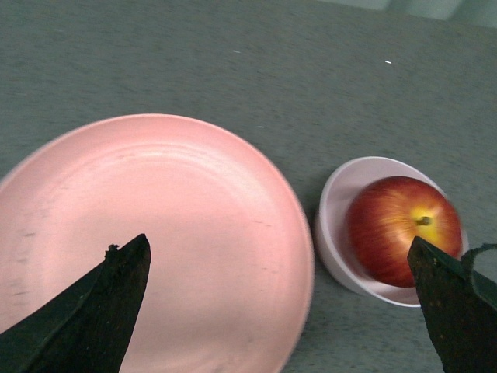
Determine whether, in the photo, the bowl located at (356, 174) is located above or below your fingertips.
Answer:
The bowl located at (356, 174) appears above the fingertips in the photo.
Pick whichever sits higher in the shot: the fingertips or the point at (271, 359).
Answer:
The fingertips are higher in the shot.
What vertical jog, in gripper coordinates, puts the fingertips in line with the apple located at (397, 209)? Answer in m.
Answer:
The gripper should go 0.048 m down.
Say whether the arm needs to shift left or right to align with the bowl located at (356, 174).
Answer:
Right!
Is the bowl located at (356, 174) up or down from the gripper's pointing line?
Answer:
You'd move down.
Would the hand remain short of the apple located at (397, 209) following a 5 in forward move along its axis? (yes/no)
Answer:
No
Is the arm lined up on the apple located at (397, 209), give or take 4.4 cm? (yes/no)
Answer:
No
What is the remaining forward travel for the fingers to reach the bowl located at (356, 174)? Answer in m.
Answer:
0.162 m more.
